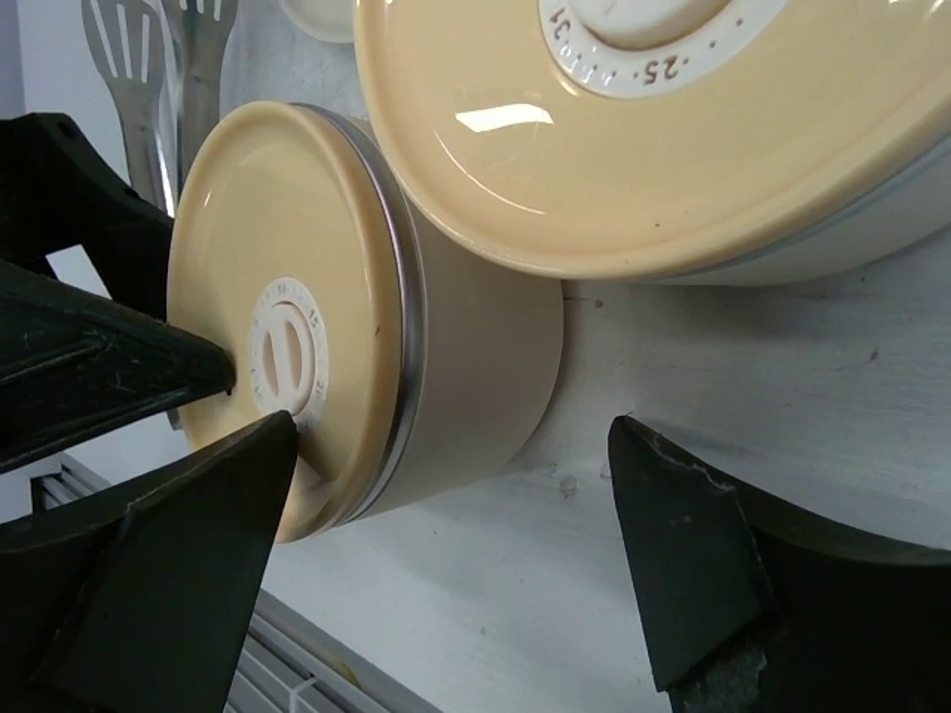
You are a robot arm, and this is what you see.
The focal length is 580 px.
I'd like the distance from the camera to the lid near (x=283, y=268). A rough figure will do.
6 in.

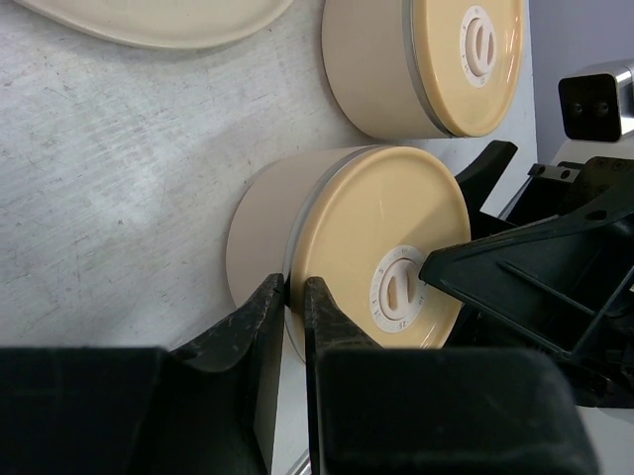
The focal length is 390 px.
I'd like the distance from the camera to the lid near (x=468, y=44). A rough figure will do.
8 in.

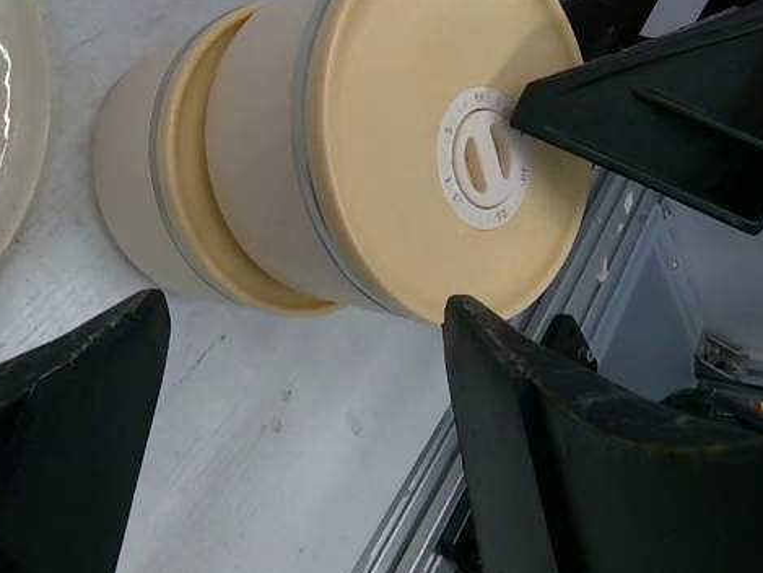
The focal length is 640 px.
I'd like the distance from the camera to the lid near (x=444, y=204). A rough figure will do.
7 in.

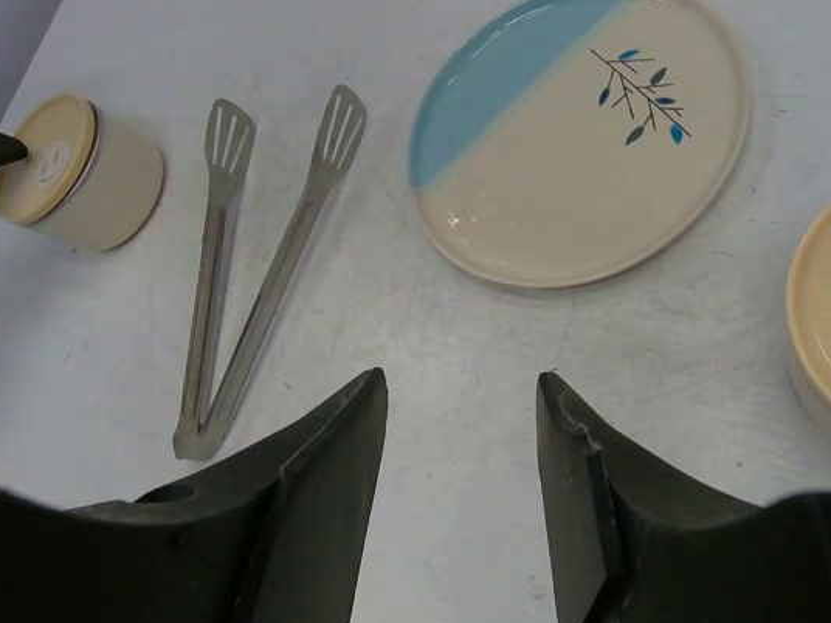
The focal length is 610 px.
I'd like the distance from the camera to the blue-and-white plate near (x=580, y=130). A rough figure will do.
14 in.

